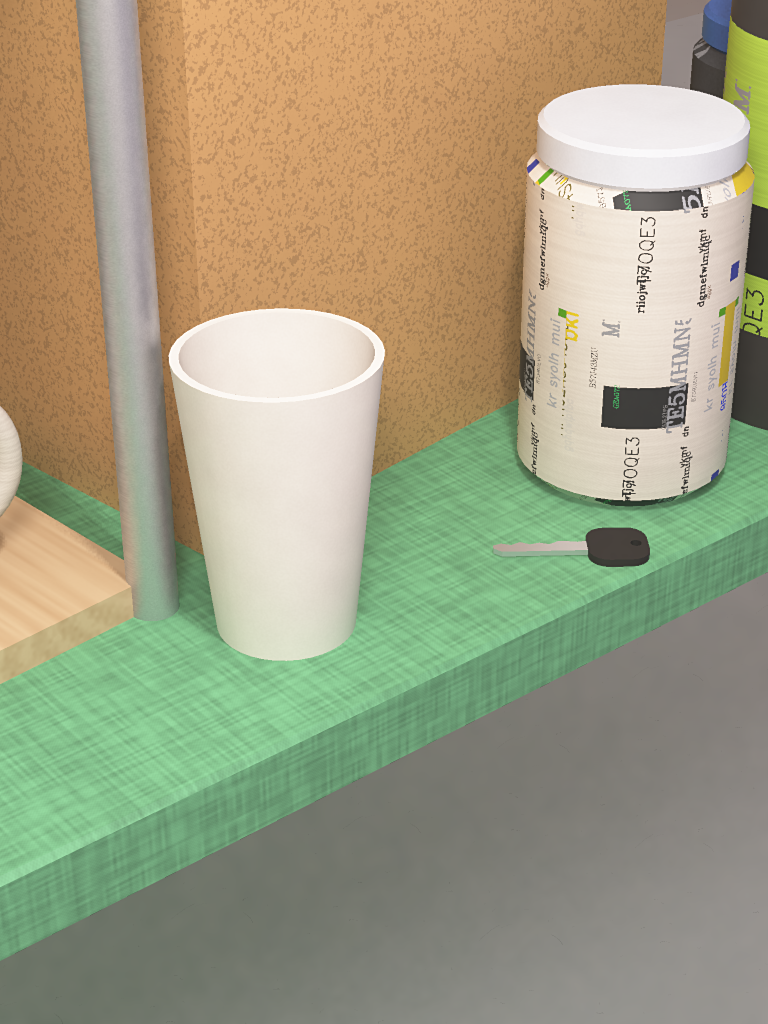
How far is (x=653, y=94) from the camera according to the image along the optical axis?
68.9cm

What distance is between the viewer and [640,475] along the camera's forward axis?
2.283 feet

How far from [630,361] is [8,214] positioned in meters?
0.230

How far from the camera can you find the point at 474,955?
1.384 meters

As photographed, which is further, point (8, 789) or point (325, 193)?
point (325, 193)

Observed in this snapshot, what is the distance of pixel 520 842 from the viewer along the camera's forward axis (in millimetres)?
1492

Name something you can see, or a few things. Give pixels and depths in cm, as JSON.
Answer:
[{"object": "cup", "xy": [280, 471], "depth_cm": 57.9}]

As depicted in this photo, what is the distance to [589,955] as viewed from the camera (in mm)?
1383

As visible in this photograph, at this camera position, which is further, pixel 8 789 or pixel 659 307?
pixel 659 307

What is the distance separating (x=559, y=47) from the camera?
72.5 cm

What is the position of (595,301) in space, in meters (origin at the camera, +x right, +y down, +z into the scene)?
(0.074, -0.074, 0.665)

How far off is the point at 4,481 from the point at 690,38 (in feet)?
5.352

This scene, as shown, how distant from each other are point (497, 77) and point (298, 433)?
202 mm

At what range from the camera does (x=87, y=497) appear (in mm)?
717

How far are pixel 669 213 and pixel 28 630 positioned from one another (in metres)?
0.256

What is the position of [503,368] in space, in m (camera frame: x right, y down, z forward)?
(0.049, -0.058, 0.771)

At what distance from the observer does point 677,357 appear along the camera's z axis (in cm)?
67.4
